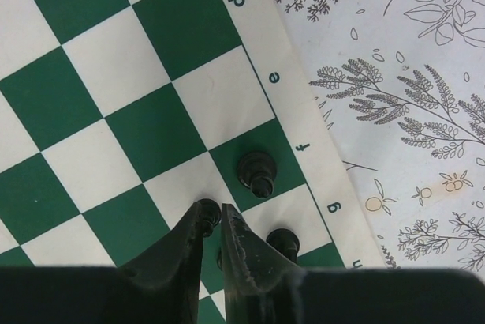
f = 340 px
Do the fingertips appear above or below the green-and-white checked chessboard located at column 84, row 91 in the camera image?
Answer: below
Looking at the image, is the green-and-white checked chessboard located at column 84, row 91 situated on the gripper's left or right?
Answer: left
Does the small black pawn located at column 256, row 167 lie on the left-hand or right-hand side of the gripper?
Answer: right
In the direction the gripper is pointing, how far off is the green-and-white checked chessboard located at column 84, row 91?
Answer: approximately 4.8 cm
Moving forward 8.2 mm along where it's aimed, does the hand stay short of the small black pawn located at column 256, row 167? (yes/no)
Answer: yes
